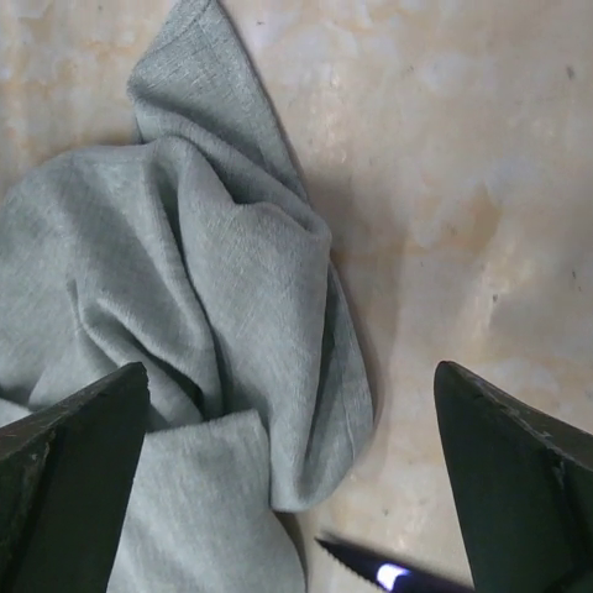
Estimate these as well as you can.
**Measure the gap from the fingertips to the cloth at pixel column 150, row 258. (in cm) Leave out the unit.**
8.4

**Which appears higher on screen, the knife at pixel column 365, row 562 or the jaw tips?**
the jaw tips

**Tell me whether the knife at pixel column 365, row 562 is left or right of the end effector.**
right

